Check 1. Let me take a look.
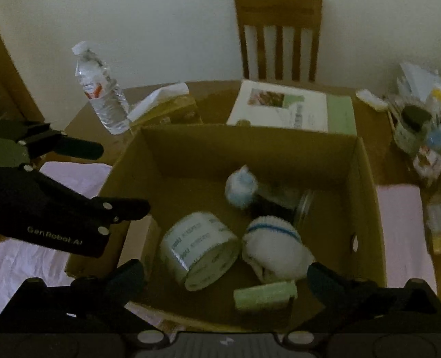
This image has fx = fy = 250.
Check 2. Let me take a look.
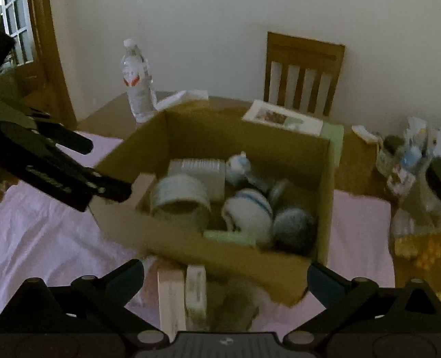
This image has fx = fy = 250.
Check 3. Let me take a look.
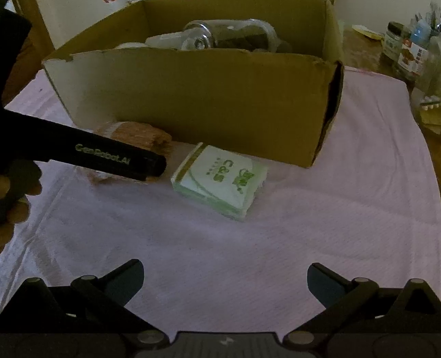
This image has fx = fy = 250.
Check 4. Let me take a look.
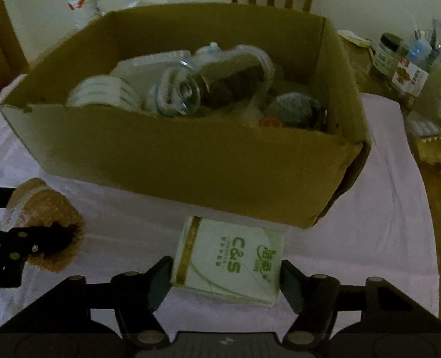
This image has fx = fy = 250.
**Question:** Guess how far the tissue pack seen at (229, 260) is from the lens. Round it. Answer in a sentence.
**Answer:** The camera sees the tissue pack seen at (229, 260) at a depth of 12 centimetres.

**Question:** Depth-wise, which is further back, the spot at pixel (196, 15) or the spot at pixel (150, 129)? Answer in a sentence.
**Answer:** Ranking the spot at pixel (196, 15) and the spot at pixel (150, 129) by depth, the farther comes out as the spot at pixel (196, 15).

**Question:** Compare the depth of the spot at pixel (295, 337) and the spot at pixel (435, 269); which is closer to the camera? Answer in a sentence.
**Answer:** For the spot at pixel (295, 337) versus the spot at pixel (435, 269), closer to the camera is the spot at pixel (295, 337).

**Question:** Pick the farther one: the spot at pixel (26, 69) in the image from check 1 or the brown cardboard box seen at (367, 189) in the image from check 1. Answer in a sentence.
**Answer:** Between the brown cardboard box seen at (367, 189) in the image from check 1 and the spot at pixel (26, 69) in the image from check 1, the one that lies farther from the camera is the spot at pixel (26, 69) in the image from check 1.

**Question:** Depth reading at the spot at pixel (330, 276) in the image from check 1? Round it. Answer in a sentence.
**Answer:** The spot at pixel (330, 276) in the image from check 1 lies at roughly 10 centimetres from the camera.

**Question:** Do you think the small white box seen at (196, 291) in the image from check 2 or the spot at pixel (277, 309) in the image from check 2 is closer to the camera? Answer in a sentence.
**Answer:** Comparing the small white box seen at (196, 291) in the image from check 2 and the spot at pixel (277, 309) in the image from check 2, the smaller distance from the camera belongs to the small white box seen at (196, 291) in the image from check 2.

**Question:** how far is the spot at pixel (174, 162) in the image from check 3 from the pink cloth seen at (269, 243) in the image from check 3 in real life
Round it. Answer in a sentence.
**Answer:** A straight line from the pink cloth seen at (269, 243) in the image from check 3 to the spot at pixel (174, 162) in the image from check 3 would be 11 centimetres long.

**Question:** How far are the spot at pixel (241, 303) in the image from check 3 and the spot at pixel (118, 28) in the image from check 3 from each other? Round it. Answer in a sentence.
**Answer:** distance from the spot at pixel (241, 303) in the image from check 3 to the spot at pixel (118, 28) in the image from check 3 is roughly 37 centimetres

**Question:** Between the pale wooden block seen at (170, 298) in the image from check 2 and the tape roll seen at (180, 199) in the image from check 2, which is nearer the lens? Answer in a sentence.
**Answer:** In the comparison between the tape roll seen at (180, 199) in the image from check 2 and the pale wooden block seen at (170, 298) in the image from check 2, the closer to the camera is the pale wooden block.

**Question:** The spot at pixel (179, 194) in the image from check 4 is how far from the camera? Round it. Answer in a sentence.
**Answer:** The camera is separated from the spot at pixel (179, 194) in the image from check 4 by 20 centimetres.

